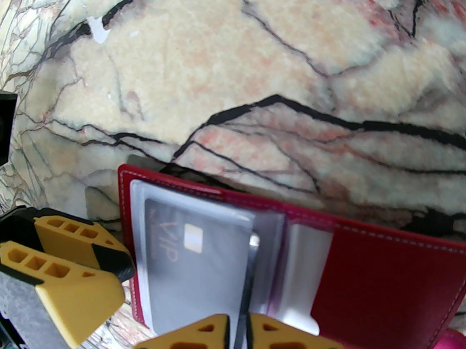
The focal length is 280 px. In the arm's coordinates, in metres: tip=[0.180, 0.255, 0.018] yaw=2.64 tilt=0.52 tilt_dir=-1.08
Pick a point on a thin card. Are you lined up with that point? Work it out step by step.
Thin card: at (245, 290)
Where the gripper would land: (255, 291)
Gap right in the picture: about -0.004 m
Gap up in the picture: about -0.001 m
Picture right, in the arm's axes = (cos(yaw), sin(yaw)) = (cos(2.64), sin(2.64)) = (-0.877, 0.481)
Picture up, in the arm's axes = (-sin(yaw), cos(yaw)) = (-0.481, -0.877)
Move = gap right * picture right + gap up * picture up = -0.004 * (-0.877, 0.481) + (-0.001) * (-0.481, -0.877) = (0.004, -0.001) m
New position = tip + move = (0.180, 0.255) + (0.004, -0.001) = (0.184, 0.254) m
Length of the move = sqrt(0.004^2 + (-0.001)^2) = 0.004 m
Lined up (within 0.02 m)? 0.004 < 0.02, so yes
